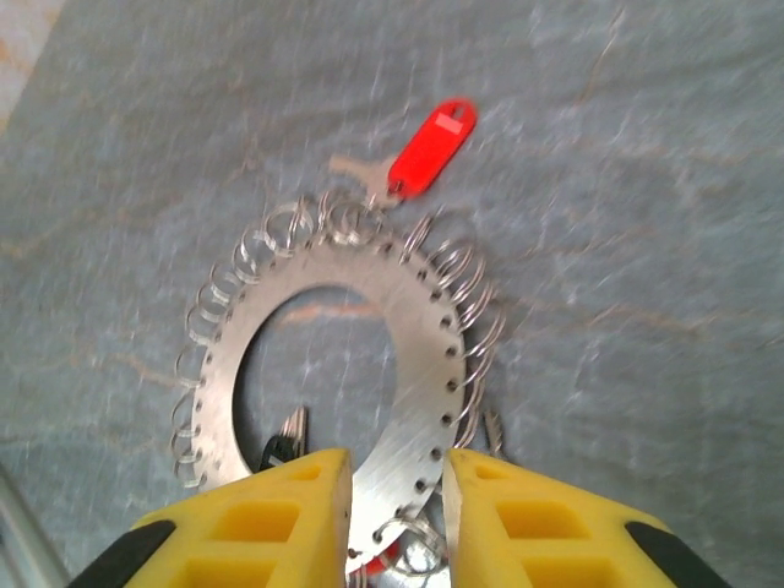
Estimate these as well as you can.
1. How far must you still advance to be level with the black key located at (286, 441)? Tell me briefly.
8.1cm.
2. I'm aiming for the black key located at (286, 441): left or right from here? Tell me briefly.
From what I can see, left.
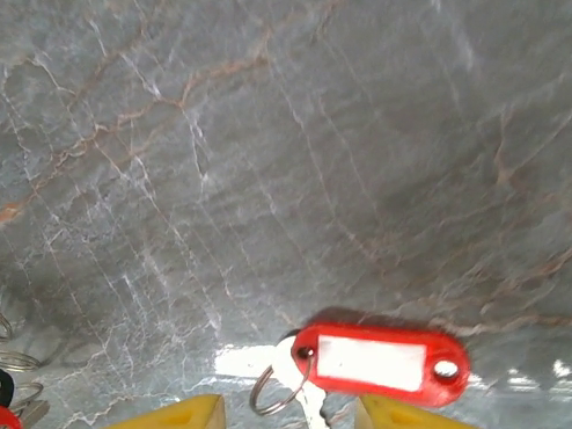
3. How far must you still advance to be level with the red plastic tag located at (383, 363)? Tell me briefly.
2.8cm.
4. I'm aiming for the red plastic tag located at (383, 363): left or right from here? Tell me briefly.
From what I can see, right.
